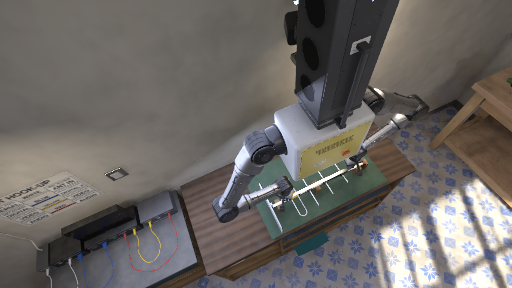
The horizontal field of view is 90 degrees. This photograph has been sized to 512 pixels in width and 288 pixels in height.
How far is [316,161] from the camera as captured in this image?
3.131 ft

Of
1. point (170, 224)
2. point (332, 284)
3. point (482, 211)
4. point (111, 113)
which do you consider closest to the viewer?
point (111, 113)

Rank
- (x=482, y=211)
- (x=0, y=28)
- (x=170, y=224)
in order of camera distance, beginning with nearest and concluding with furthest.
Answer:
1. (x=0, y=28)
2. (x=170, y=224)
3. (x=482, y=211)

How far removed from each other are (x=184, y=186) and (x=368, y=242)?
1617mm

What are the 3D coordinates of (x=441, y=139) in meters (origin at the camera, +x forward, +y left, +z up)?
(2.415, -1.739, 0.042)

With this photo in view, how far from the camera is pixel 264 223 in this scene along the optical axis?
154.9cm

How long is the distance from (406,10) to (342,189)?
1.04 m

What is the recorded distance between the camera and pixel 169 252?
1539mm

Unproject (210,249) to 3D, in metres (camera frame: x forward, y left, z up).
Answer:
(1.504, 0.266, -0.616)

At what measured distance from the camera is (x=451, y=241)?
2.14 m

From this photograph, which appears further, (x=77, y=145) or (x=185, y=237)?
(x=185, y=237)

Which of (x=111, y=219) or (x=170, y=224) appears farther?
(x=170, y=224)

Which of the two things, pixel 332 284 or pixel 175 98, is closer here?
pixel 175 98

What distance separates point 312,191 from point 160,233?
983 mm

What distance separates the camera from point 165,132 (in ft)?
4.22

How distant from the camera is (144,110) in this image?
1.12 m

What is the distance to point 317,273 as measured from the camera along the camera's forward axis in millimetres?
2123

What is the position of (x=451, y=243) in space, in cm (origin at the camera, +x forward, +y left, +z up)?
(213.3, -161.9, -82.4)

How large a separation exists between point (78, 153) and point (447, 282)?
8.668ft

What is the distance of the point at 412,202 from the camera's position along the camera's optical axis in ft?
7.66

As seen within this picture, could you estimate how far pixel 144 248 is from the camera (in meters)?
1.57

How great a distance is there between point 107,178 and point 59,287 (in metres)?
0.76

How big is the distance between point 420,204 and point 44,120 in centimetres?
272.1
